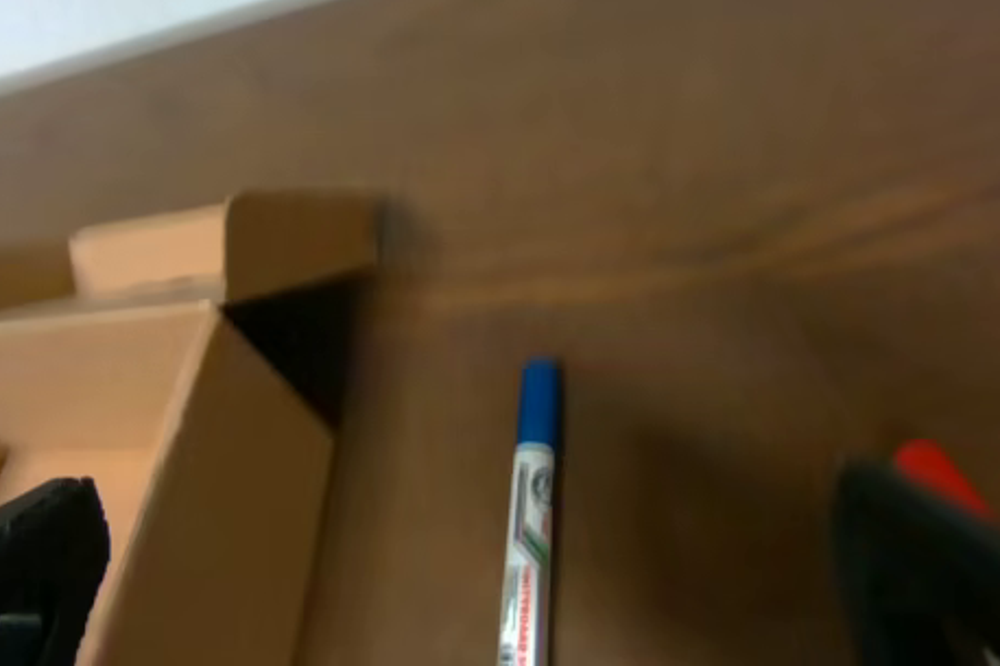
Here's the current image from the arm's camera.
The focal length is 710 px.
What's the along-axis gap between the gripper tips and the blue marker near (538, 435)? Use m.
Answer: 0.145 metres.
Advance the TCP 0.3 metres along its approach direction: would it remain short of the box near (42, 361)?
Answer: Nope.
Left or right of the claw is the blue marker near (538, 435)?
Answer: Right.
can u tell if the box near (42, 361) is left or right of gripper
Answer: Left.
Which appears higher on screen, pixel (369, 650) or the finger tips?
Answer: The finger tips.
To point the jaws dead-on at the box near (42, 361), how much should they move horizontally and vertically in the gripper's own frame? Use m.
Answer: 0.156 metres to the left, 0.077 metres down.
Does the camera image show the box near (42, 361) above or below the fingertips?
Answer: Above.
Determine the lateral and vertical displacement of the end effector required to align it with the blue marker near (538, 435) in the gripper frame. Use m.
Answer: 0.037 metres to the right, 0.096 metres down.
